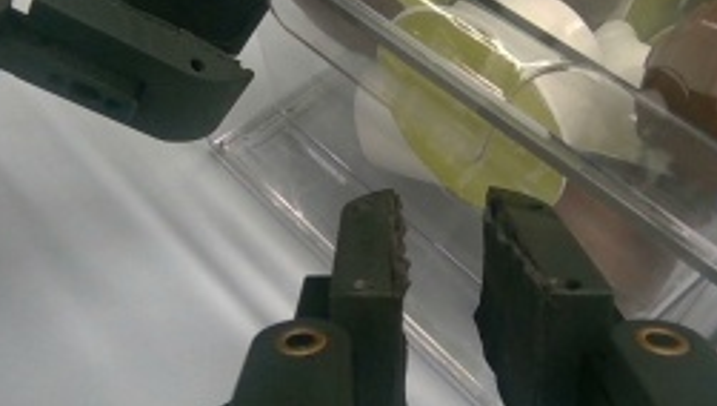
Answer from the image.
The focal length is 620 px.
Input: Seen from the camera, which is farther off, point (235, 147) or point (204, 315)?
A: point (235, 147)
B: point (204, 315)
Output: A: point (235, 147)
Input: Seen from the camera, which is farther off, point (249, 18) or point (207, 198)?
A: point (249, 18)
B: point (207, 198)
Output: B: point (207, 198)
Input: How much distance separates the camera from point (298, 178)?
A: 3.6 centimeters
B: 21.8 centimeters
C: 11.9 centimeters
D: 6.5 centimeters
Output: B: 21.8 centimeters
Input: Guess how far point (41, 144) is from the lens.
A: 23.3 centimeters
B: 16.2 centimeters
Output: A: 23.3 centimeters
